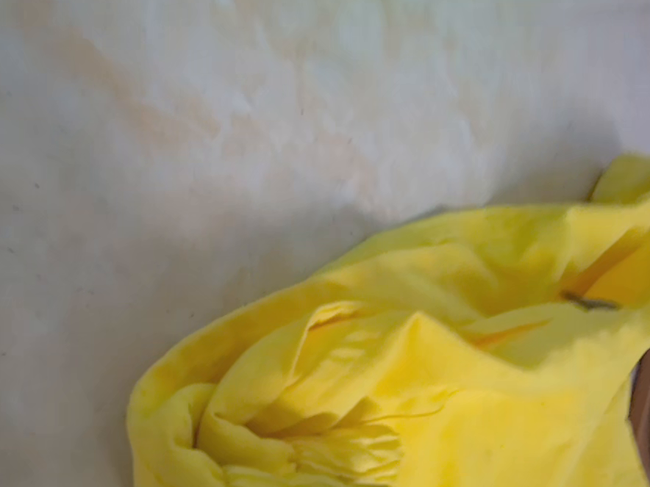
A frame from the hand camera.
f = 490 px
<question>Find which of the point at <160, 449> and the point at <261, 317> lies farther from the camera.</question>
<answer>the point at <261, 317></answer>
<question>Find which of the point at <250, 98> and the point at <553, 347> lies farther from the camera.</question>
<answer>the point at <553, 347></answer>
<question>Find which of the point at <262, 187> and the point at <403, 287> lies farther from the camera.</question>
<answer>the point at <403, 287></answer>
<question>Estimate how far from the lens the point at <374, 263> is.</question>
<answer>7.3 in</answer>
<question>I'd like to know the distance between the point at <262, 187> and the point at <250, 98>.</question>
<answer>1.0 in</answer>
